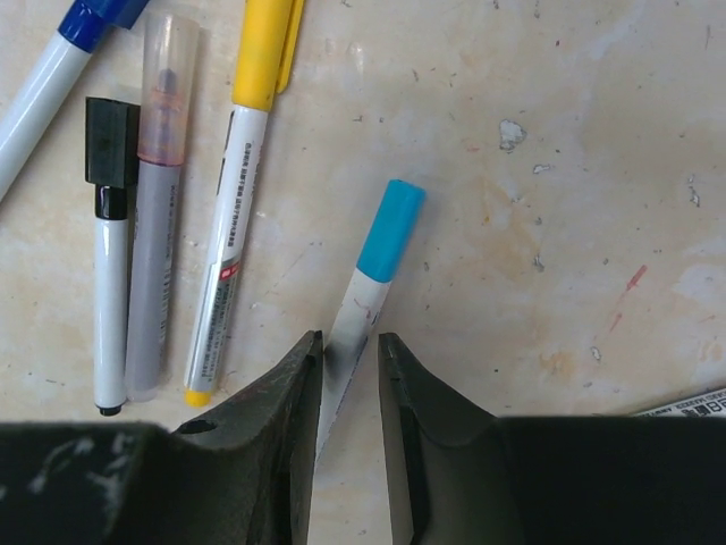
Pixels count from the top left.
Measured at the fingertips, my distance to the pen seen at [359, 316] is 1.1cm.
